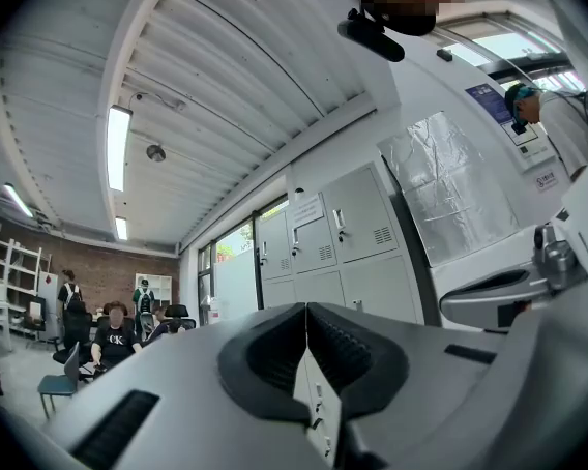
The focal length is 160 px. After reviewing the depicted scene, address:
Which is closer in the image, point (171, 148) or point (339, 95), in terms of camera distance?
point (339, 95)

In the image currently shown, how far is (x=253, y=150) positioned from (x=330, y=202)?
141.9cm

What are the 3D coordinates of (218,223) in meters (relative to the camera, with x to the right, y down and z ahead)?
(-1.376, -0.210, 2.728)

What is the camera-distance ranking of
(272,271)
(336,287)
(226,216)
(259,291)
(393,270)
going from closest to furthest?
(393,270), (336,287), (272,271), (259,291), (226,216)

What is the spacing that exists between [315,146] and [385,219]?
133.6 cm

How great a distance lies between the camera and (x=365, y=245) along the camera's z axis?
0.645 metres

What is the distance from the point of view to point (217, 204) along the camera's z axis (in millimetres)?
2613

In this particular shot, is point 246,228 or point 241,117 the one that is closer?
point 241,117

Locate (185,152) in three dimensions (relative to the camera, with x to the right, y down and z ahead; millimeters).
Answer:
(-1284, -947, 1509)

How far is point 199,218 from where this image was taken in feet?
9.872

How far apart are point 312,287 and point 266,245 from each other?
451 mm

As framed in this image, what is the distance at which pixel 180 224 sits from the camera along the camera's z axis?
3.068 m

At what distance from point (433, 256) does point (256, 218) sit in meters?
2.300

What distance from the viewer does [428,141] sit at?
51.8 cm

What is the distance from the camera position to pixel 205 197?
240.8 centimetres

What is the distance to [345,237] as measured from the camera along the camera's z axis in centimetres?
71.5

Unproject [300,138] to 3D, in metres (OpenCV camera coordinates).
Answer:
(0.063, -1.069, 1.544)

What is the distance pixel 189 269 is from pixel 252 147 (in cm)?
337.3

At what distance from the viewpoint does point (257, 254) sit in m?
2.214

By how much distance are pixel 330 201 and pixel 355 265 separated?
35.7 centimetres

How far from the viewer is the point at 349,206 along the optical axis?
72.6 centimetres

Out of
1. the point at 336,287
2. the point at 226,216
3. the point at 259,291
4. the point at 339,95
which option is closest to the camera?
the point at 336,287

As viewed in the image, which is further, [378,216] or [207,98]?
[207,98]
